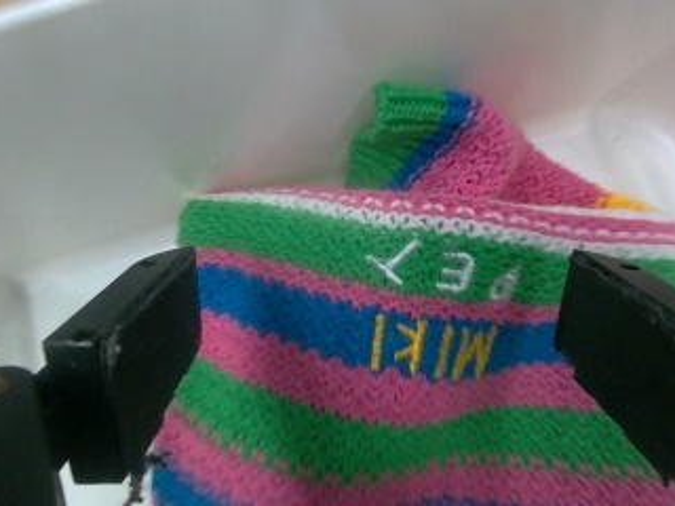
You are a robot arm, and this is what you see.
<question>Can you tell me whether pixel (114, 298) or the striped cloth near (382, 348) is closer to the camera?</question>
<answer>Pixel (114, 298).</answer>
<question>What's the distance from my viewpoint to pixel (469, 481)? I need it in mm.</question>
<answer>129mm.</answer>
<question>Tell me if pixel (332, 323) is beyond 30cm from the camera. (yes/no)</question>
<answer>No.</answer>
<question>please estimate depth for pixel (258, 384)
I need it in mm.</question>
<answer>124mm.</answer>
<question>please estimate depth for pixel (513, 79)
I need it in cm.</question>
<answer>13.3cm.</answer>
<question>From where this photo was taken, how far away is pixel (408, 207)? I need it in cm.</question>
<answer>10.9cm.</answer>
